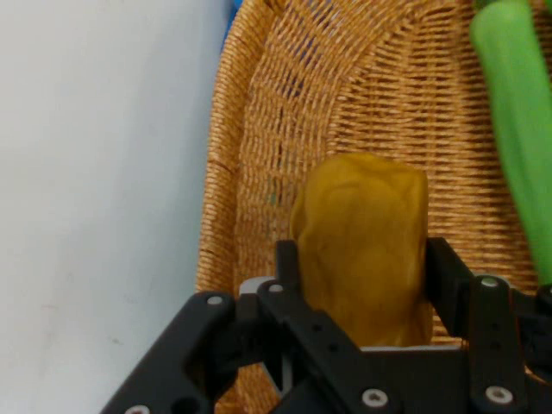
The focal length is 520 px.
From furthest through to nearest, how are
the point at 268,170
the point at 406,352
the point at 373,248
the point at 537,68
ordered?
the point at 268,170
the point at 537,68
the point at 373,248
the point at 406,352

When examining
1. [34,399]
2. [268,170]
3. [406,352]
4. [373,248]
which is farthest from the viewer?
[34,399]

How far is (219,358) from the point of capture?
0.14m

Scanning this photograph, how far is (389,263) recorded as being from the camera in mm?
169

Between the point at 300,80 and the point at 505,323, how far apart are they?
223 millimetres

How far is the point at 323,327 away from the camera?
0.386ft

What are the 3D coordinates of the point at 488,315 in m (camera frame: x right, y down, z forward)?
(0.050, 0.026, 0.123)

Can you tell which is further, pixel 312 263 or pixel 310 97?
pixel 310 97

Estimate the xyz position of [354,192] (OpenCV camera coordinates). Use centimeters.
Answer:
(2.6, -0.5, 17.3)

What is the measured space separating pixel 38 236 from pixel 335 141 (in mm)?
236

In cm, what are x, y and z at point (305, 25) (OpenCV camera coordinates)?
(1.7, -10.8, 31.2)

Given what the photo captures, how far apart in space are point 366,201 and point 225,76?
0.15 metres

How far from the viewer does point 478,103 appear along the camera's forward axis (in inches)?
11.72

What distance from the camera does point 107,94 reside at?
41.0cm

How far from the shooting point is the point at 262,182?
304 millimetres

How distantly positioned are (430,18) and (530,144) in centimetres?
11.0

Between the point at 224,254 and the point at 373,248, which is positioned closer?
the point at 373,248

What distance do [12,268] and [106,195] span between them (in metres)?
0.09

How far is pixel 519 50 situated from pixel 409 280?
5.70 inches

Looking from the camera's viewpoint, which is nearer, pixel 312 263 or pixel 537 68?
pixel 312 263

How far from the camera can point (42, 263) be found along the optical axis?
389mm

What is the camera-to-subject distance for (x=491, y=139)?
0.29 metres

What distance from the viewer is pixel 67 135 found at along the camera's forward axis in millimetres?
408
